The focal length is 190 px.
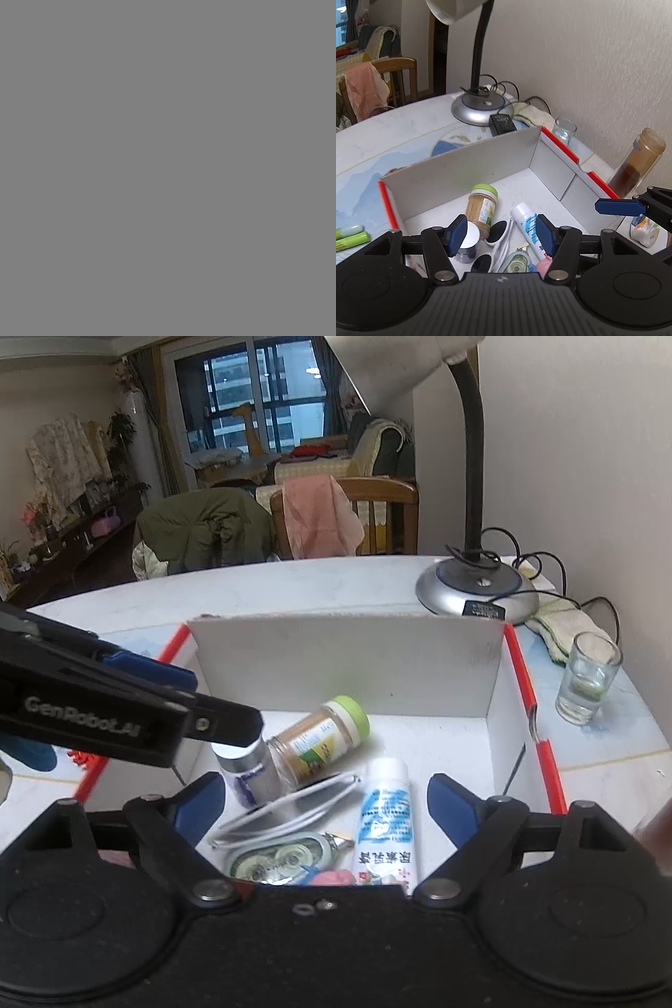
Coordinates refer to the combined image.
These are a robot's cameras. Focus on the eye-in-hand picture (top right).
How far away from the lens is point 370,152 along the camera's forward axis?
374mm

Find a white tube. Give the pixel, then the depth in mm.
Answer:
[529,227], 286 mm

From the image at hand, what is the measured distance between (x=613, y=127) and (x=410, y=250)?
1.860ft

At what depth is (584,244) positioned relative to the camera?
0.302 feet

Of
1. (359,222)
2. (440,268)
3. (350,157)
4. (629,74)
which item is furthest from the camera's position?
(629,74)

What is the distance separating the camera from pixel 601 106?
1.612 feet

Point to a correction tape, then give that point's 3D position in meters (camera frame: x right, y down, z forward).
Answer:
(517, 262), at (0.019, 0.138, 0.258)

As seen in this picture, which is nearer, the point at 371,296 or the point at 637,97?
the point at 371,296

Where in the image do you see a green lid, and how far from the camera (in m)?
[485, 188], 0.303 m

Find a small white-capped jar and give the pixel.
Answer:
(469,242)

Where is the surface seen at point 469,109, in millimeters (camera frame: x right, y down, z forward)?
(-91, -156, 494)

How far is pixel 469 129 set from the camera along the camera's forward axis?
1.579 ft

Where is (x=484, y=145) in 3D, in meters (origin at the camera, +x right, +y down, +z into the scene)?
(-0.030, -0.034, 0.289)

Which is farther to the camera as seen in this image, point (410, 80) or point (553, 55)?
point (410, 80)

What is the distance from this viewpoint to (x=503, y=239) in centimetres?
29.0

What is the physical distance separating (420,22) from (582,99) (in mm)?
1835

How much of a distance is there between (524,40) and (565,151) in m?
0.50

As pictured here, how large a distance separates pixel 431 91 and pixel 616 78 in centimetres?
210.9

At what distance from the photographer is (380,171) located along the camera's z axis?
343mm

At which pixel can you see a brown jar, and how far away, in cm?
(638, 163), 30.3 cm

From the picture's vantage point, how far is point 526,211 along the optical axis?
0.980 ft

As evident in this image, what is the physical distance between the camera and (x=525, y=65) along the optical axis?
62.3 cm
